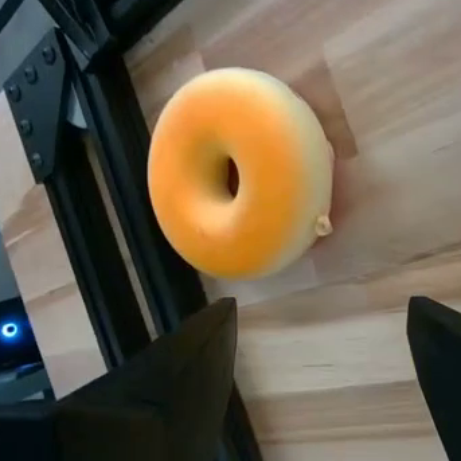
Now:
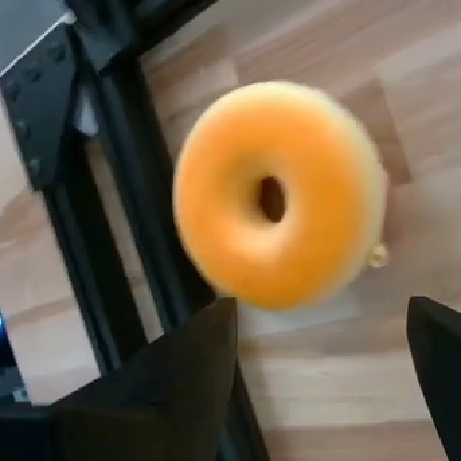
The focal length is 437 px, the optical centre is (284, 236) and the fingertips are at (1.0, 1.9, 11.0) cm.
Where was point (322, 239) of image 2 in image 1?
[268, 210]
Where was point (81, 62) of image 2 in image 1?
[69, 63]
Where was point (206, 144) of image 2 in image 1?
[169, 129]
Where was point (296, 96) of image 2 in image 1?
[243, 80]
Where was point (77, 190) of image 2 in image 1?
[75, 180]
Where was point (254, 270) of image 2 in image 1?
[215, 243]
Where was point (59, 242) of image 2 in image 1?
[61, 229]
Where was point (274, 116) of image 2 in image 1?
[224, 100]
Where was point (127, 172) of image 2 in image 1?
[111, 161]
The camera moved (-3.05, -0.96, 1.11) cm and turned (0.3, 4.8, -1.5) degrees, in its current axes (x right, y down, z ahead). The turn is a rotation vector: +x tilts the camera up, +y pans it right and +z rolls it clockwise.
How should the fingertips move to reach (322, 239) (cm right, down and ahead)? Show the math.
Same point in image 1: (268, 210)
Lens distortion: small
Without the rotation = (268, 210) rotated by (-0.3, -4.8, 1.5) degrees = (232, 211)
Shift in x = 232 − 322 = -90 px
Pixels from centre = 232 − 284 = -52 px
Depth = (focal length × move right − pixels from centre × move ahead) / shift = (437 × (-3.05) − (-52) × 1.11) / (-90) = (-1332.85 − (-57.72)) / (-90) = -1275.13 / (-90) = 14.2 cm
Right of the camera = (x − centre x) × depth / focal length = (322 − 284) × 14.2 / 437 = 1.2 cm
Down from the camera = (y − centre y) × depth / focal length = (239 − 236) × 14.2 / 437 = 0.1 cm
From the fingertips = (right, down, depth) − fingertips = (1.2, 0.1, 14.2) − (1.0, 1.9, 11.0) = (0.2, -1.8, 3.2) cm
If I closed now, would that point be between the fingertips? no
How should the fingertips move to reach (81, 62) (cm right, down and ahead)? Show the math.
Same point in image 1: (69, 63)
Lens distortion: small
Without the rotation = (69, 63) rotated by (-0.3, -4.8, 1.5) degrees = (27, 51)
Shift in x = 27 − 81 = -54 px
Pixels from centre = 27 − 284 = -257 px
Depth = (focal length × move right − pixels from centre × move ahead) / shift = (437 × (-3.05) − (-257) × 1.11) / (-54) = (-1332.85 − (-285.27)) / (-54) = -1047.58 / (-54) = 19.4 cm
Right of the camera ≈ -9.1 cm
Down from the camera ≈ -7.8 cm
From the fingertips = (right, down, depth) − fingertips = (-9.1, -7.8, 19.4) − (1.0, 1.9, 11.0) = (-10.1, -9.7, 8.4) cm
If I closed now, would that point be between the fingertips? no
